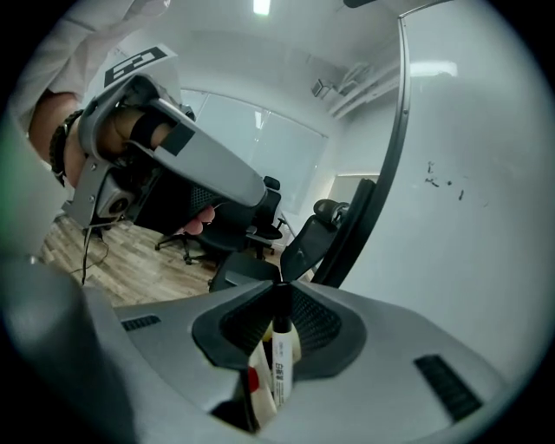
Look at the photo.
### What's the depth to the point at x=383, y=270? Measure in inches. A rough figure will do. Return JSON.
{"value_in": 35}

### Give the depth of the point at x=338, y=135 relative to the camera. Measure in inches. A rough figure will do. Return JSON.
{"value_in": 84}

### Need the closer of the point at x=388, y=281 and the point at x=238, y=147 to the camera. Return JSON.
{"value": "point at x=388, y=281"}

### Tell me if the point at x=235, y=151 is farther away than the point at x=355, y=266. Return JSON.
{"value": true}

### The point at x=171, y=293 is how far from the camera? Measure in inches. A rough figure will do. Return JSON.
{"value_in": 34}

